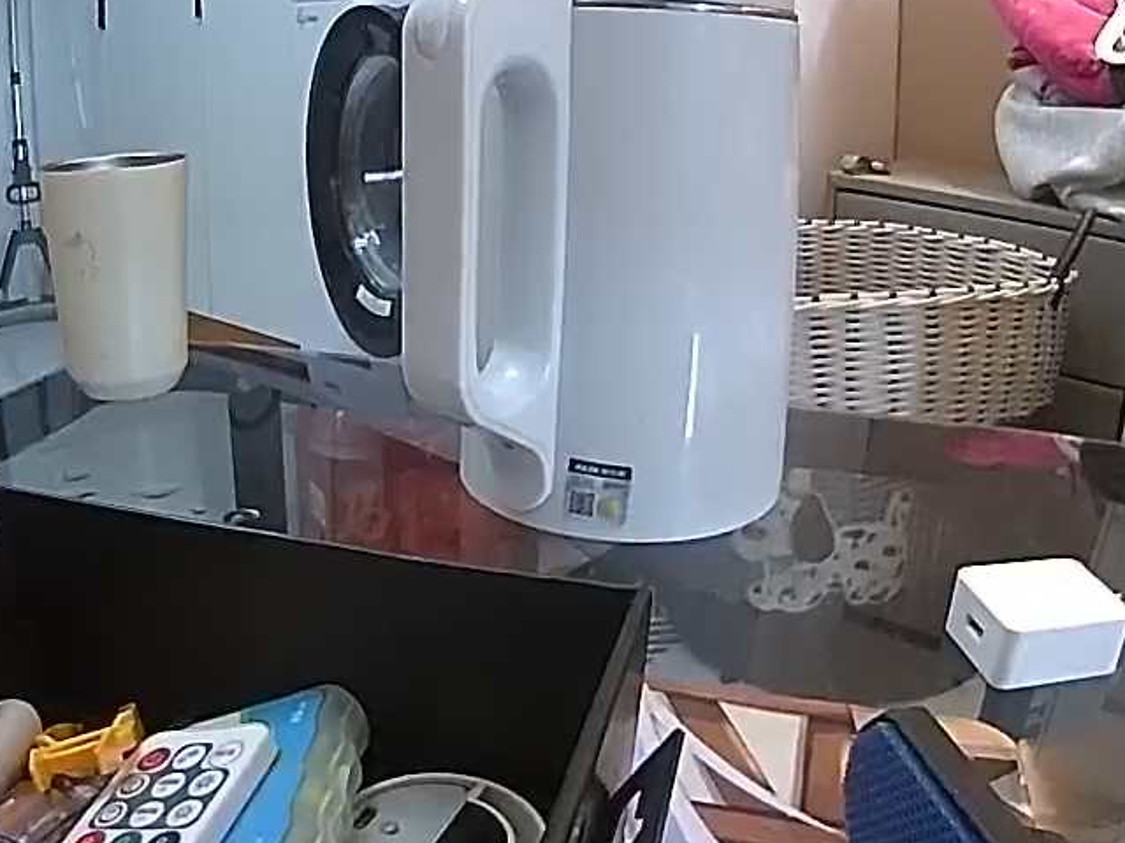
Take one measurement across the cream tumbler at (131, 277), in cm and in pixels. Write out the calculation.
Real size ≈ 7.5 cm
Edges: (51, 277), (187, 277)
Size in the image = 187 - 51 = 136 px
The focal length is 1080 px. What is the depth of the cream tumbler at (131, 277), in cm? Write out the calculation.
Depth = focal length × real size / size in the image = 1080 × 7.5 / 136 = 59.6 cm
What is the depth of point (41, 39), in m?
2.39
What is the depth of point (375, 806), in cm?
23.7
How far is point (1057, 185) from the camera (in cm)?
104.9
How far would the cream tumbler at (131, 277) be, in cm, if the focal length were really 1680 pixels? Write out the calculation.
Depth = focal length × real size / size in the image = 1680 × 7.5 / 136 = 92.6 cm
